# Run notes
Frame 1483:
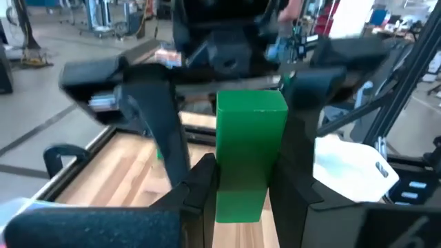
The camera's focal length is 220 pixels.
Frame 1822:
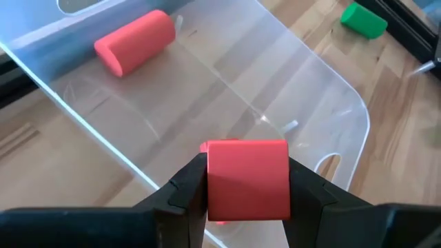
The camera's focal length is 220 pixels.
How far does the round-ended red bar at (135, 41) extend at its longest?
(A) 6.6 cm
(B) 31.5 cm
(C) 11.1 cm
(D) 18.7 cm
(A)
